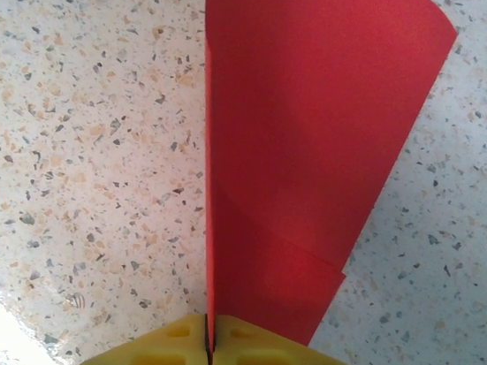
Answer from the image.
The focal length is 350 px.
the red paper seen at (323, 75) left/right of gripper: right
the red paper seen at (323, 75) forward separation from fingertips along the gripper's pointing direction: 7 centimeters
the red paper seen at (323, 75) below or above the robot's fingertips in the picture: above
